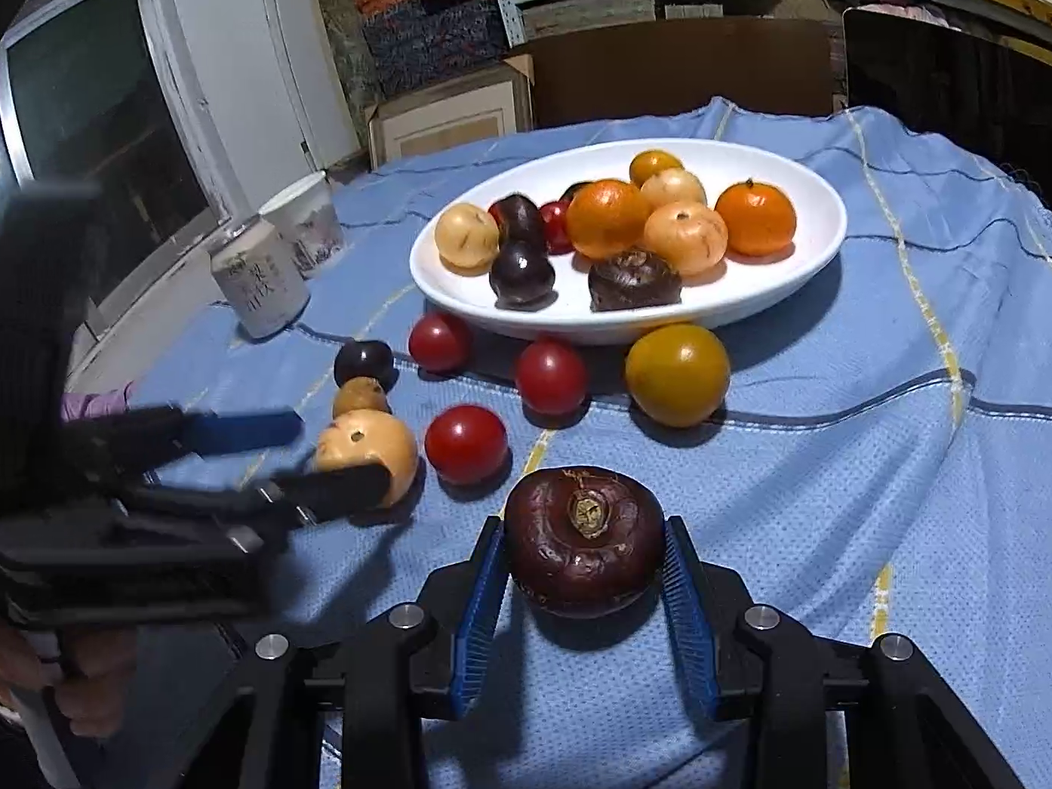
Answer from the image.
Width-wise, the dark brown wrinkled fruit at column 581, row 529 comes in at 4 cm.
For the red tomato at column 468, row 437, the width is 3 cm.
